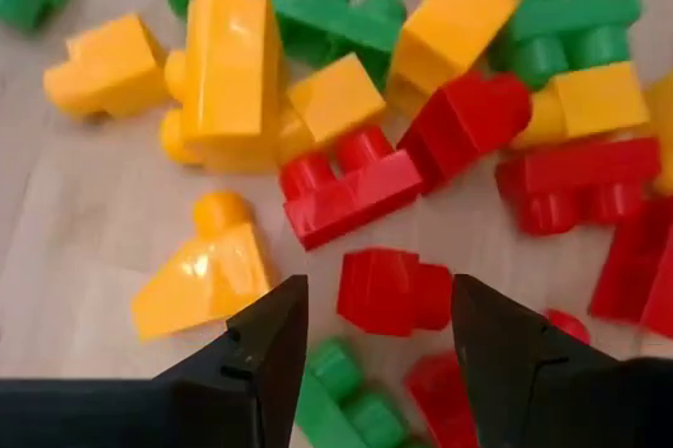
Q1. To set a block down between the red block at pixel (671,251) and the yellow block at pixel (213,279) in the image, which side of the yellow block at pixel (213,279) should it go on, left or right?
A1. right

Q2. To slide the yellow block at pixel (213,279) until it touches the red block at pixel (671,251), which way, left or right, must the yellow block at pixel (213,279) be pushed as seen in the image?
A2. right

